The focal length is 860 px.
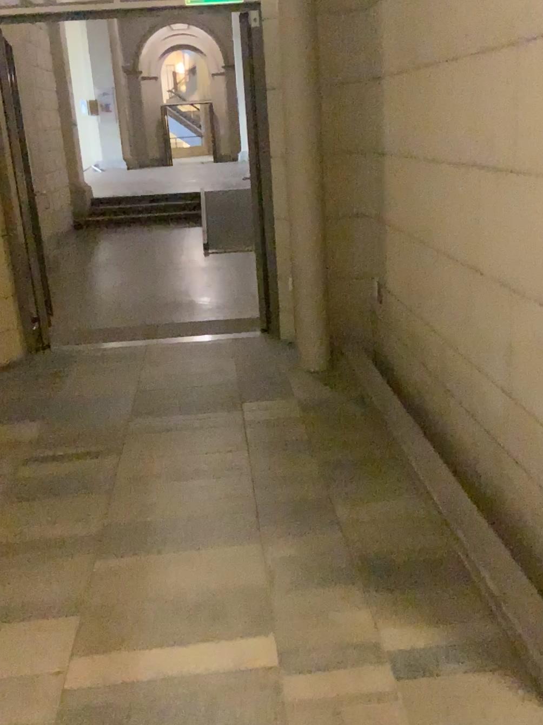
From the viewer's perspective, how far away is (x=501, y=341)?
3186 mm

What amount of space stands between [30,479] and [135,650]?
1480 millimetres

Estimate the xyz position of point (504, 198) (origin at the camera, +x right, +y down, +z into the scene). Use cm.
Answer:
(82, -57, 303)

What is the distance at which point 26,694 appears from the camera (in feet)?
7.64

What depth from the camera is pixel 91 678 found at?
238cm

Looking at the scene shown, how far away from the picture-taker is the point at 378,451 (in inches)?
154

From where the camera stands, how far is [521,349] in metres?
2.97

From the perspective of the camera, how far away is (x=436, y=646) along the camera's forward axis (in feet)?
7.99

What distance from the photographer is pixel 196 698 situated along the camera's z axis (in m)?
2.28

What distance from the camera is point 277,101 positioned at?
15.8 feet

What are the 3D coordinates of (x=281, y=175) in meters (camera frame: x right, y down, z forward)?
(0.06, -1.07, 4.94)

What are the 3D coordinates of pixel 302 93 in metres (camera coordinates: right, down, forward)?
(0.17, -1.49, 4.82)

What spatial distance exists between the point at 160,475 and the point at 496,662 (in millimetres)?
1829

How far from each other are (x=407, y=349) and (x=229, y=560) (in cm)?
200

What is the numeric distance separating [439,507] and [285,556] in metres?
0.66

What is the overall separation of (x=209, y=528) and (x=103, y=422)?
1.39m

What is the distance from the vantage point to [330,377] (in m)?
4.96
